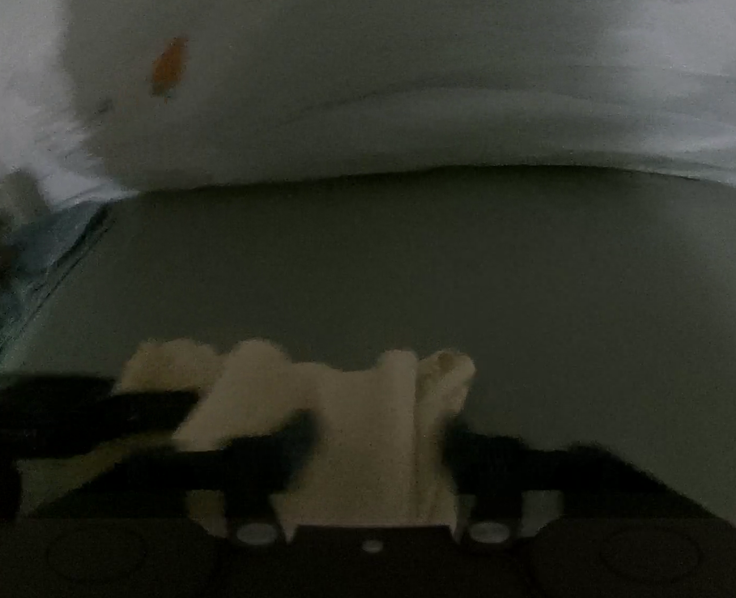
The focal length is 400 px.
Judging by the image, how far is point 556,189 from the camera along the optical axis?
0.268 m

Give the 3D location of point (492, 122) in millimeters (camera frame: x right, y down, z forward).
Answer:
(92, -132, 263)

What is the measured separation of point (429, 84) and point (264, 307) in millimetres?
197

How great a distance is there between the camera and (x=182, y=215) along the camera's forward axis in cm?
45.1

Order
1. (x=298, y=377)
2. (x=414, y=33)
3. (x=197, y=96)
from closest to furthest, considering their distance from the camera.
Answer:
(x=298, y=377)
(x=414, y=33)
(x=197, y=96)

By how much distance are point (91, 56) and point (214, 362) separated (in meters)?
0.368

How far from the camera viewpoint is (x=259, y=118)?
310 millimetres

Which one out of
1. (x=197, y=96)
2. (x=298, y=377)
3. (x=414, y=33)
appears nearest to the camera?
(x=298, y=377)

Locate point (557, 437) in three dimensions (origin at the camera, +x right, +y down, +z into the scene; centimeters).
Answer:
(8.1, 5.9, 14.8)

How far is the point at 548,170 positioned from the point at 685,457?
241 millimetres

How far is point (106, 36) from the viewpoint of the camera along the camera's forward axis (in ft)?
0.835

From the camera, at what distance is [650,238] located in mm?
206

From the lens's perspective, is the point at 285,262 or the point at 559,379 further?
the point at 285,262

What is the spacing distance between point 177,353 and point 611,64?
0.319 metres

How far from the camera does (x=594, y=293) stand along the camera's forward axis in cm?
19.4

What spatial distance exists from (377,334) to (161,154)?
0.339 metres

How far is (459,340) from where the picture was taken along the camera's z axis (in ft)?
0.664

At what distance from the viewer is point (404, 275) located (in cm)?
25.0

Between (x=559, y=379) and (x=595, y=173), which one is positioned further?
(x=595, y=173)

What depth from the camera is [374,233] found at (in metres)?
0.291

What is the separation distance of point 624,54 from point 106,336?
48.5cm

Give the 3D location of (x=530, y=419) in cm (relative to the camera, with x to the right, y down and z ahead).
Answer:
(7.2, 5.3, 16.0)
